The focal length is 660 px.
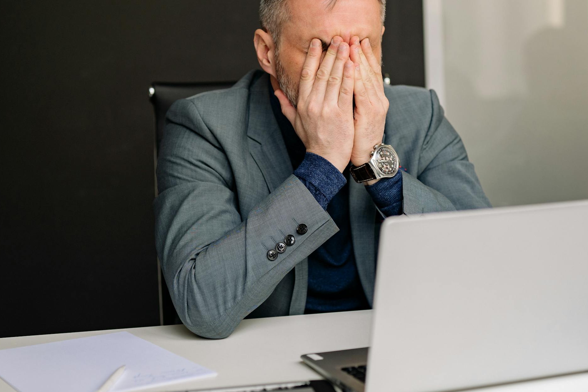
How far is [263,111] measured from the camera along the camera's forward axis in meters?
1.50

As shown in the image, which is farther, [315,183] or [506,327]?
[315,183]

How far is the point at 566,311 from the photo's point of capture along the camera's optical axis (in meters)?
0.73

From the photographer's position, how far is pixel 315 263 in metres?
1.46

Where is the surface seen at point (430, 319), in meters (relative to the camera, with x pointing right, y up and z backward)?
(0.14, -0.13, -0.68)

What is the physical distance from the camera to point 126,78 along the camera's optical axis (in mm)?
2475

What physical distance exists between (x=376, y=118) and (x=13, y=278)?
1.68 metres

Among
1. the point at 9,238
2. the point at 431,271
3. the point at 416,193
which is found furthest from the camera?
the point at 9,238

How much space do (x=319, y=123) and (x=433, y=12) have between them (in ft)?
5.08

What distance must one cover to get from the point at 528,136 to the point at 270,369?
2.14 m

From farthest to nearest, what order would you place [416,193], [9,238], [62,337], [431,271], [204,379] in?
1. [9,238]
2. [416,193]
3. [62,337]
4. [204,379]
5. [431,271]

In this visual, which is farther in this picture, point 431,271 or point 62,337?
point 62,337

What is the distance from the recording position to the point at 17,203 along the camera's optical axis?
2448 mm

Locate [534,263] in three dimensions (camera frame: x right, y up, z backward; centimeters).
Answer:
(25, -7, -69)

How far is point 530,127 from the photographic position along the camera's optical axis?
269 centimetres

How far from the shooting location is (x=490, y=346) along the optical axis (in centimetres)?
72

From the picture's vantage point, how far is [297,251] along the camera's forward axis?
114 centimetres

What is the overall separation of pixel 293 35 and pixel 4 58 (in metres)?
1.42

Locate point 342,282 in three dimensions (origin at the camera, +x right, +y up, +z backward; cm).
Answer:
(11, -19, -146)

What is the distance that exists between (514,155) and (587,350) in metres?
2.05

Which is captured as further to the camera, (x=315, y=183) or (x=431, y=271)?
(x=315, y=183)

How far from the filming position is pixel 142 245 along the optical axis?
2.51m

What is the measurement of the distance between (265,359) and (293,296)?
1.23 feet
